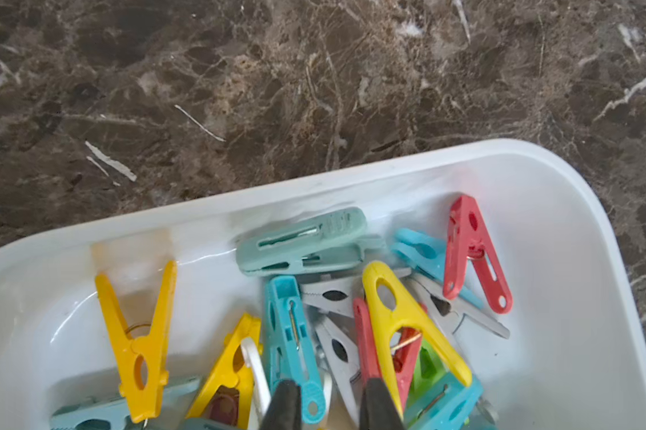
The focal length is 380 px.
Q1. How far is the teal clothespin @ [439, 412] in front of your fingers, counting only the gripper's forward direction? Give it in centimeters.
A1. 4.7 cm.

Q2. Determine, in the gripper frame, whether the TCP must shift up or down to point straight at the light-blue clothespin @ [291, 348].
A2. Down.

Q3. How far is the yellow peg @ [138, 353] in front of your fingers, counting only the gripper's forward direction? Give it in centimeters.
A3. 4.3 cm.

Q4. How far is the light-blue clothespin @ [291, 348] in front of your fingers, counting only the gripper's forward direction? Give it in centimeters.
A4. 5.2 cm.

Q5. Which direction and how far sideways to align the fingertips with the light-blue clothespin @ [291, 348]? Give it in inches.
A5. 0.6 in left.

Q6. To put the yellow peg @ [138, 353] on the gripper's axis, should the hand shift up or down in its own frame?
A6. Down.

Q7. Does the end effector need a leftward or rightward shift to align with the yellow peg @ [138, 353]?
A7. Left.

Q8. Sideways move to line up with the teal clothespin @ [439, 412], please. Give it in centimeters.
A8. 4.9 cm right.

